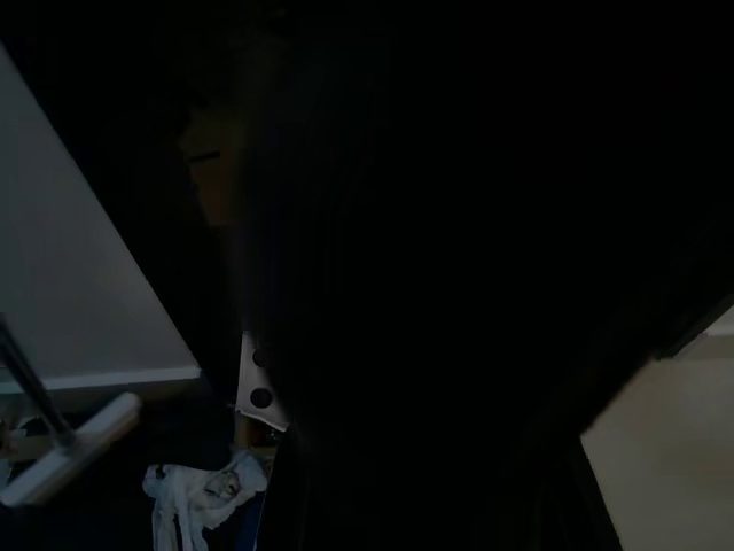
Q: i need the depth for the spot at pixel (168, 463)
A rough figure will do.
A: Approximately 0.72 metres
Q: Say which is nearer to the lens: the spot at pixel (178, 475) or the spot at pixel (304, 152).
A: The spot at pixel (304, 152)
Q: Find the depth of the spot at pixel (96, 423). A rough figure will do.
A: Approximately 0.76 metres
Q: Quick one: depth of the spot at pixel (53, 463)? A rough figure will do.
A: Approximately 0.73 metres
